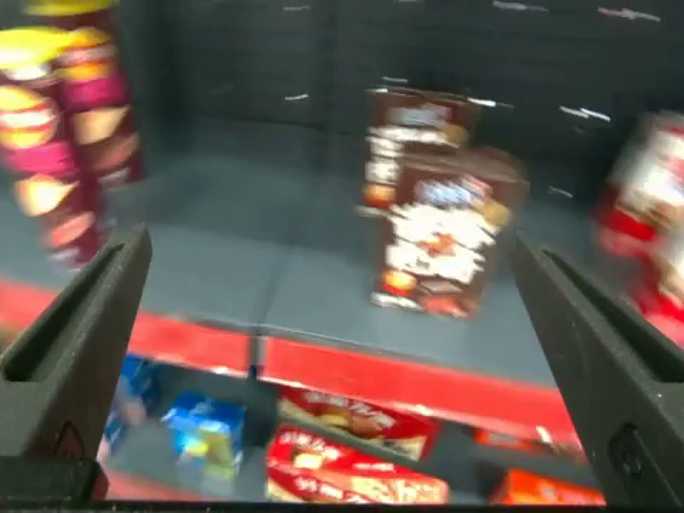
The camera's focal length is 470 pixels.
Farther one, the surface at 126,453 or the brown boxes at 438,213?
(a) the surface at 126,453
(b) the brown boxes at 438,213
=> a
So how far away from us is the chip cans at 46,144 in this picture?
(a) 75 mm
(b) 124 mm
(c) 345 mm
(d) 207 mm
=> c
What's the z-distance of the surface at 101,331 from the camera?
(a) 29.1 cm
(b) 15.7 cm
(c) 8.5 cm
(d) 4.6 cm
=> c
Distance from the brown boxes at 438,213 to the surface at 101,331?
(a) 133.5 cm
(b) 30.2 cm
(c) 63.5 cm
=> b
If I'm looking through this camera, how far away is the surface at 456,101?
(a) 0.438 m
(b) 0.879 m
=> a
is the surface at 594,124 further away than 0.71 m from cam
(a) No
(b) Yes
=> a
